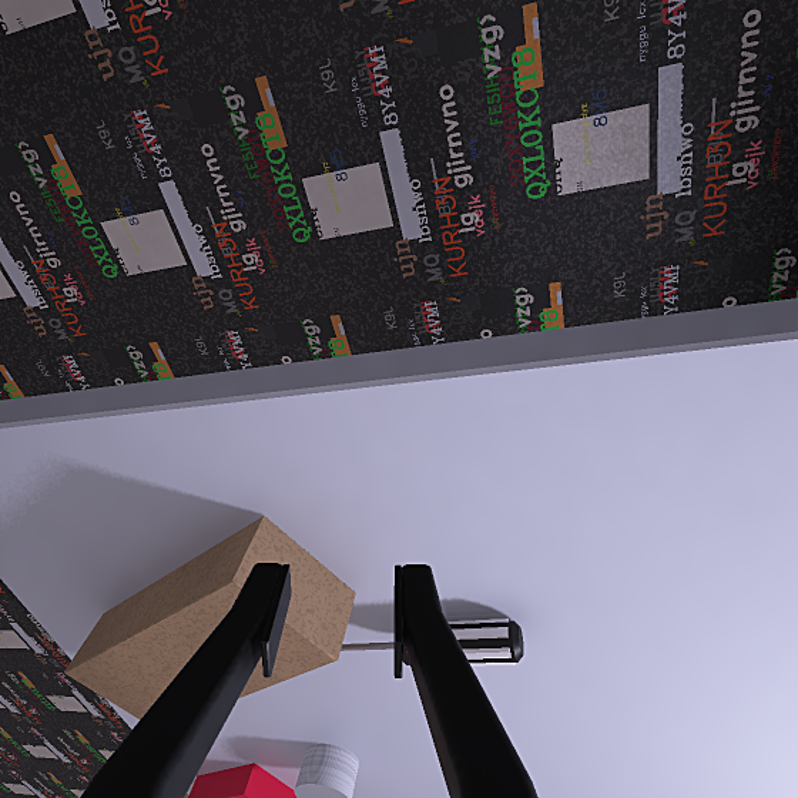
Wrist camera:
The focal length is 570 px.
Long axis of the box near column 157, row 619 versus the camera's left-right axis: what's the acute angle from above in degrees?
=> 41
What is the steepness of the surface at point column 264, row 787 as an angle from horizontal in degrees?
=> 90
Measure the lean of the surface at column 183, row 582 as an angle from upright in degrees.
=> 0
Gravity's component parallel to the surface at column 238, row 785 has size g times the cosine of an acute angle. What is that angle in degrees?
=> 1
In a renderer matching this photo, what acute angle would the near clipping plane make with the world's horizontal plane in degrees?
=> 35
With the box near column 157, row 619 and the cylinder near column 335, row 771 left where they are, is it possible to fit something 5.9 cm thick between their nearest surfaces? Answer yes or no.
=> Yes.
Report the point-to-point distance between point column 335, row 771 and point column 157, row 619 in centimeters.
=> 21.3
